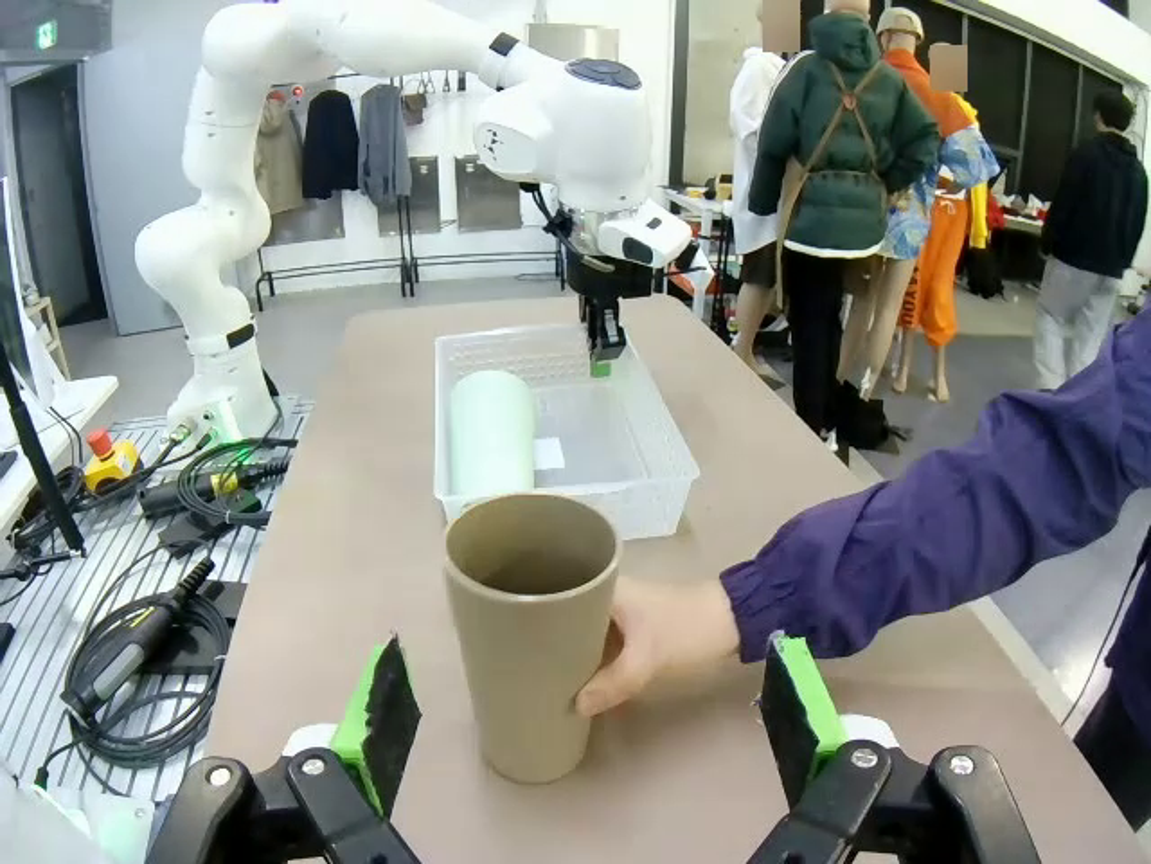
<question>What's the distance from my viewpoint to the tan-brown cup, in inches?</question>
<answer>about 11.6 in</answer>
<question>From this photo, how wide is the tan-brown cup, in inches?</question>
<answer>about 2.9 in</answer>
